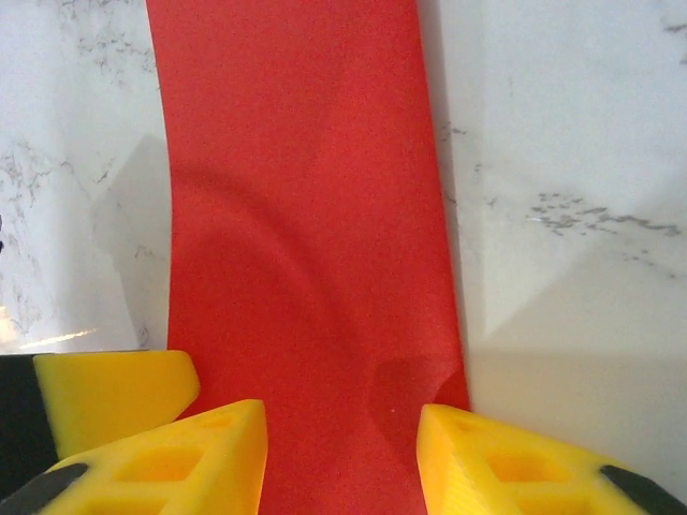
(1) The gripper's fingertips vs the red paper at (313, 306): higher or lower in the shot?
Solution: Lower
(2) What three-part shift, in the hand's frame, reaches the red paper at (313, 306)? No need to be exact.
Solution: Left: 8 mm; up: 16 mm; forward: 24 mm
